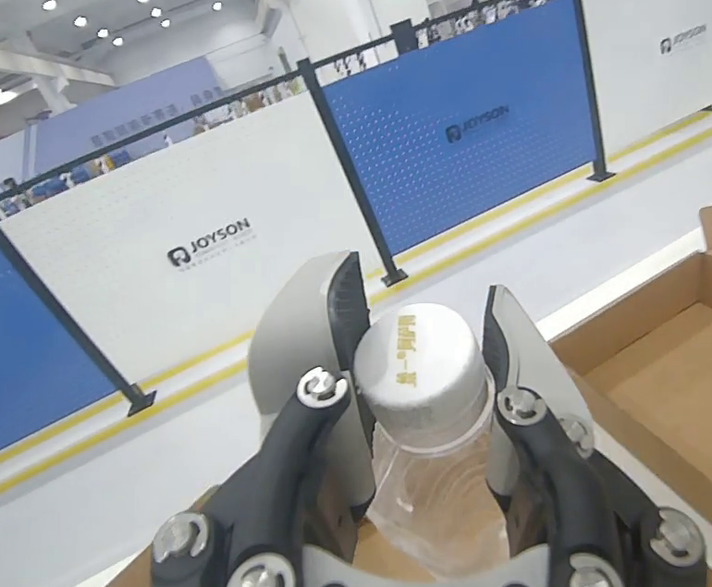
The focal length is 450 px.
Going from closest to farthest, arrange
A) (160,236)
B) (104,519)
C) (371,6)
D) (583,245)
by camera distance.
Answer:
(104,519) → (583,245) → (160,236) → (371,6)

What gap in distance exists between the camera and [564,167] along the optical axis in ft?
8.291

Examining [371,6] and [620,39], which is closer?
[620,39]

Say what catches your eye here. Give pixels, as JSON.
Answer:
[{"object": "water bottle", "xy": [433, 460]}]

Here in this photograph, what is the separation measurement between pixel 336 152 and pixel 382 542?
206.8 cm

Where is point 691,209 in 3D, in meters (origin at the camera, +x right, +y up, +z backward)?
(1.587, 0.405, -1.875)

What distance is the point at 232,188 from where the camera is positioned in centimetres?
221.4

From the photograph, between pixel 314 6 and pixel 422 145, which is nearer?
pixel 422 145

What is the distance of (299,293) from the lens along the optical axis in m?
0.122

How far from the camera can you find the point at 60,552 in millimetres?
1784

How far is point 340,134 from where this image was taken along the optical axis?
2203mm

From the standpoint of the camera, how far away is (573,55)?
88.28 inches

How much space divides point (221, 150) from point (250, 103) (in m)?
0.314

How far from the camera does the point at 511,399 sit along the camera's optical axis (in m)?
0.091

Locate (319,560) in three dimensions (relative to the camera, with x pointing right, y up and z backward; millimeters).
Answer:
(-6, -41, -68)

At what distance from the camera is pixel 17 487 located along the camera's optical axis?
2289 mm

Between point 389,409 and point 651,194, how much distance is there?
102.46 inches

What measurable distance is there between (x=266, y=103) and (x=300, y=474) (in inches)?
94.97
